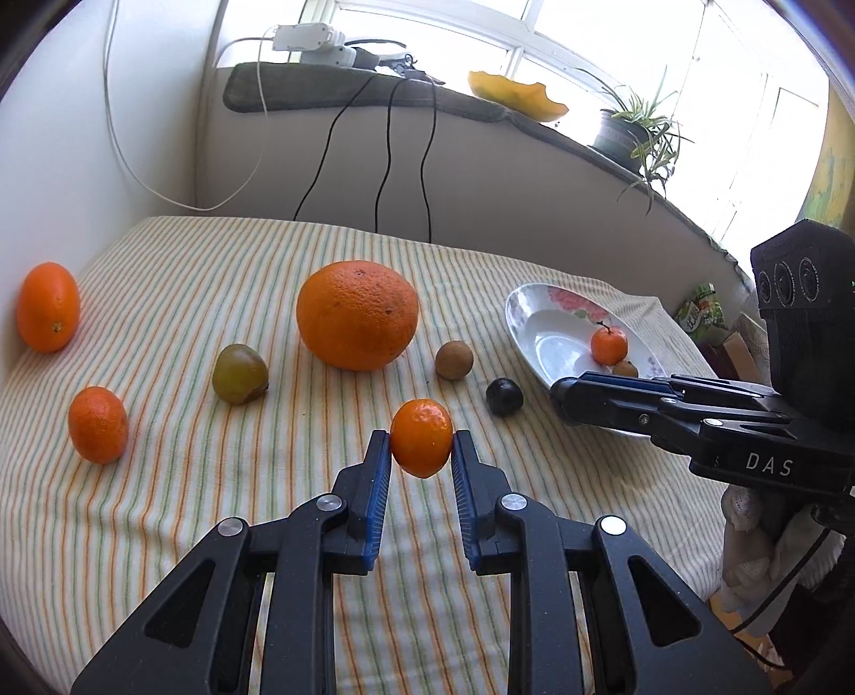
Query: The gripper is over the greenish fruit at (239, 379) and must go to the small orange fruit at (420, 433). Which way across the image should it move, right or left?
Result: right
Query: From the camera, which is not to the right of the other, the greenish fruit at (239, 379) or the brown fruit at (455, 360)?
Result: the greenish fruit
Query: To push the striped cloth at (179, 459) off the farther of the photo's left and right edges, which side of it do I poke, right or left?
Result: left
